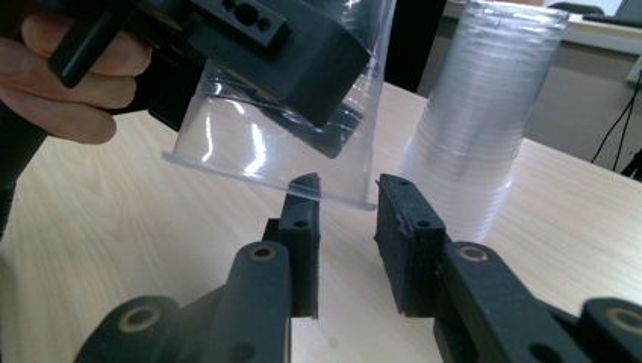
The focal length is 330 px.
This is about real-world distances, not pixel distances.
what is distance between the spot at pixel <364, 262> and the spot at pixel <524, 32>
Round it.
0.18m
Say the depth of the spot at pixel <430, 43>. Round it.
1.55m
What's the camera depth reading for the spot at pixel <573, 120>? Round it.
1.27m
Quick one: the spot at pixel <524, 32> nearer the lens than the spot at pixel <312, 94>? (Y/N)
N
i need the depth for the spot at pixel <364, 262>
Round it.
0.26m
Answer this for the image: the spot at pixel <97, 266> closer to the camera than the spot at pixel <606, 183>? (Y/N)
Y
